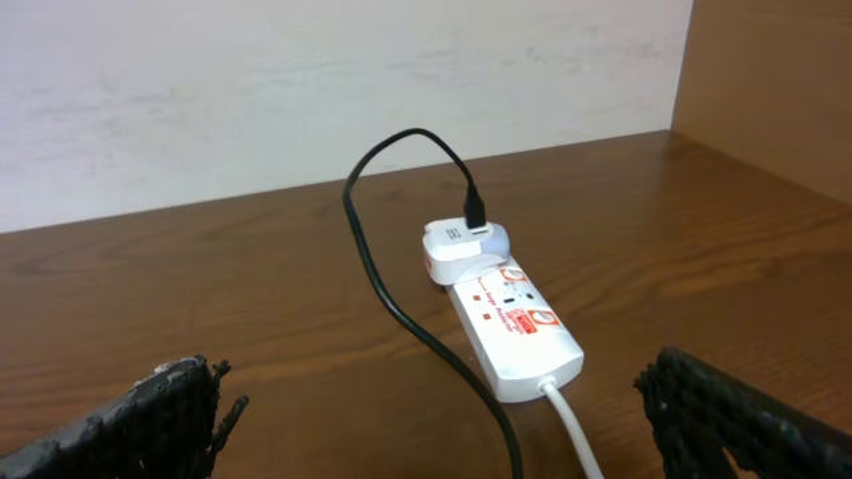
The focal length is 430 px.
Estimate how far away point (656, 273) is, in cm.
38.3
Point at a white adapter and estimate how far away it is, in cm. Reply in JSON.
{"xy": [466, 252], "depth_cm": 34.1}
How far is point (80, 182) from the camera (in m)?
0.542
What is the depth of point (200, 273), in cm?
44.0
